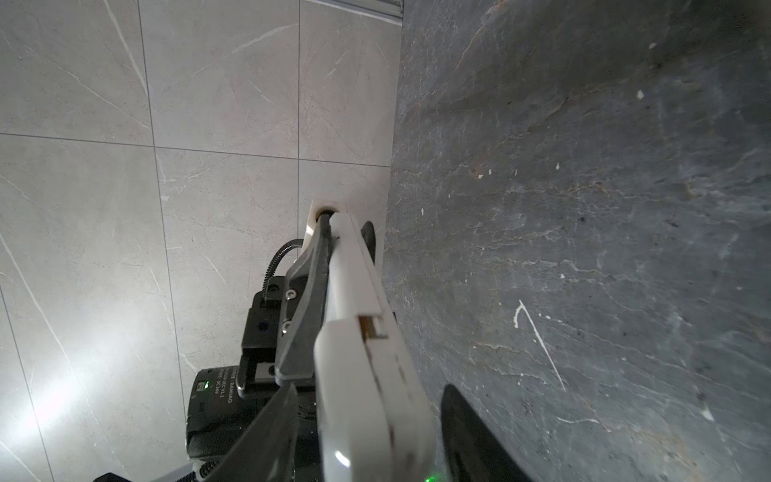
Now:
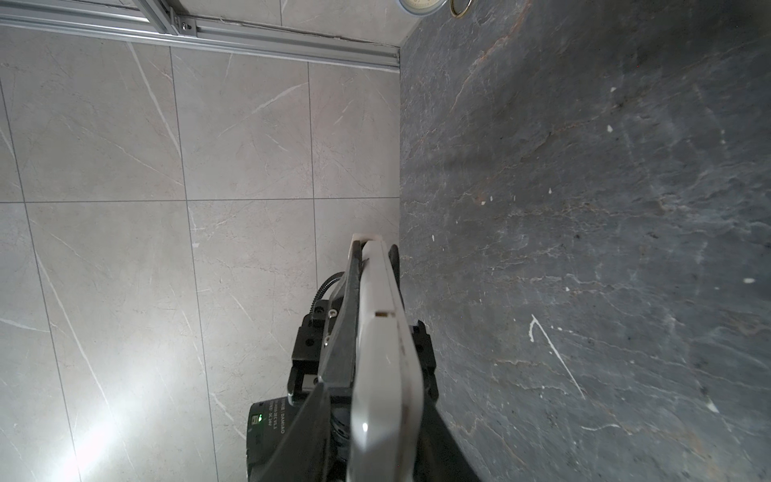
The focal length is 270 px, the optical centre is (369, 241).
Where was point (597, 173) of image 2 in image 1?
[617, 148]
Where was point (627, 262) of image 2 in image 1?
[636, 252]
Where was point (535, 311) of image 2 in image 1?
[523, 296]
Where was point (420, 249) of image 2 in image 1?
[408, 223]
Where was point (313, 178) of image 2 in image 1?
[299, 137]
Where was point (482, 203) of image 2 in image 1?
[479, 176]
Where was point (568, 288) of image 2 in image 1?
[563, 275]
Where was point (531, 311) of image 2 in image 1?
[518, 296]
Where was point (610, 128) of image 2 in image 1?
[641, 94]
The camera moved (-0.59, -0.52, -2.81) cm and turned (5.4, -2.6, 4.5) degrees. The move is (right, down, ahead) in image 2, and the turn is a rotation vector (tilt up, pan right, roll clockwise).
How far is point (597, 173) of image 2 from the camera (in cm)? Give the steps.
Match in image 1: (617, 148)
Lens distortion: small
With the camera's turn undone = (617, 148) rotated by (-5.4, 2.6, -4.5) degrees = (625, 153)
Parallax in x = 625 - 597 = 28 px
Pixels from centre = 625 - 369 = 256 px
Depth = (focal length · move right - pixels from centre · move ahead) / parallax = (270 · (-0.59) - 256 · (-2.81)) / 28 = (-159.3 - (-719.36)) / 28 = 560.06 / 28 = 20.0 cm
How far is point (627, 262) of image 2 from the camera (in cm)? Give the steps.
Match in image 1: (636, 252)
Lens distortion: small
With the camera's turn undone = (636, 252) rotated by (-5.4, 2.6, -4.5) degrees = (664, 256)
Parallax in x = 664 - 627 = 37 px
Pixels from centre = 664 - 369 = 295 px
Depth = (focal length · move right - pixels from centre · move ahead) / parallax = (270 · (-0.59) - 295 · (-2.81)) / 37 = (-159.3 - (-828.95)) / 37 = 669.65 / 37 = 18.1 cm
